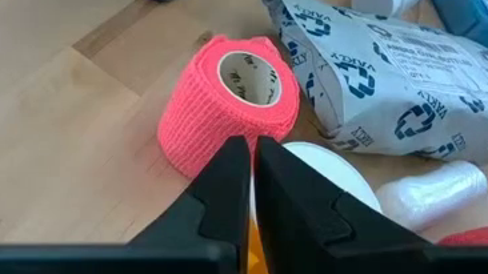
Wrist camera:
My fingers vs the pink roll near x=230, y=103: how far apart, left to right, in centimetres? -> 0.4 centimeters to the left.
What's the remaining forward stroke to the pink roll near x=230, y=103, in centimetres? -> About 5.9 centimeters along the axis.
